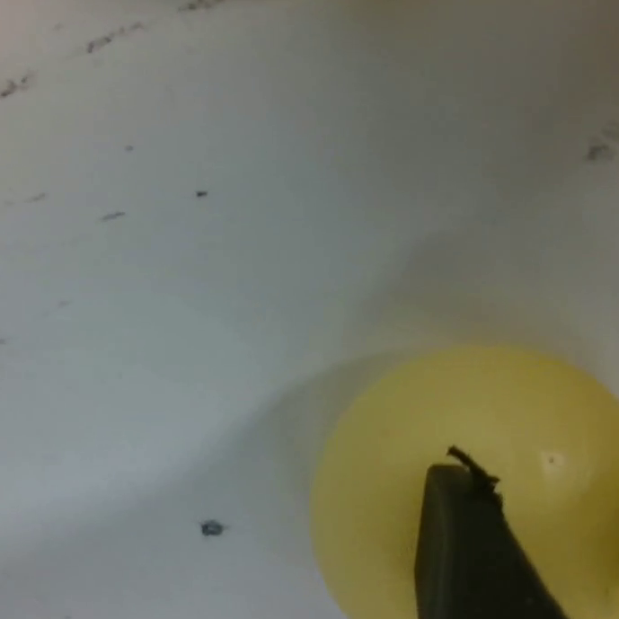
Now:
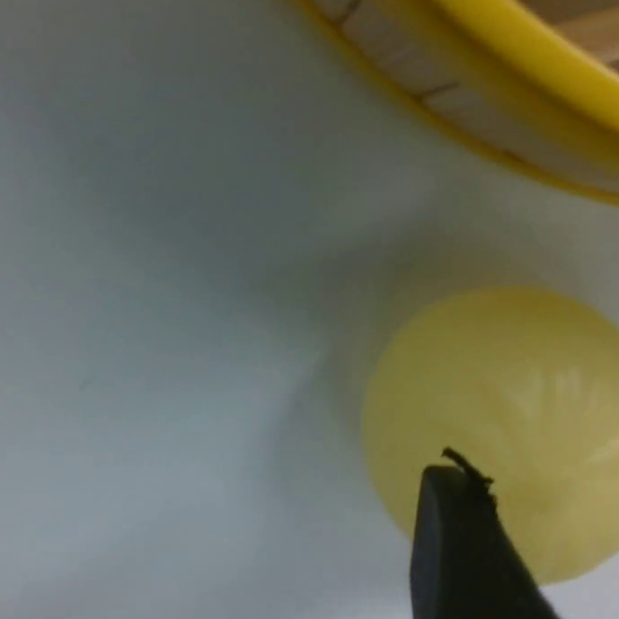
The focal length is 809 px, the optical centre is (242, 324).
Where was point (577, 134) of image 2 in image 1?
out of view
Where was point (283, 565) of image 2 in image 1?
out of view
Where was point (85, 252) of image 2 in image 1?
hidden
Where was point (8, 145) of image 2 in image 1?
[411, 344]
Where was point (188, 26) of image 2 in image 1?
out of view
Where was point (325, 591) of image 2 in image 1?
out of view
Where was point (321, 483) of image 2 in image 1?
out of view
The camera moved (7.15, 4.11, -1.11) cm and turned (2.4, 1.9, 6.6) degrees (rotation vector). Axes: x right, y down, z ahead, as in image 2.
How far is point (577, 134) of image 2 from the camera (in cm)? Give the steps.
In image 1: out of view, so can't triangulate
Depth by eye ≈ 10.6 cm
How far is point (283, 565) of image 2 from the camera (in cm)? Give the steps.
In image 1: out of view, so can't triangulate
Depth by eye ≈ 17.8 cm
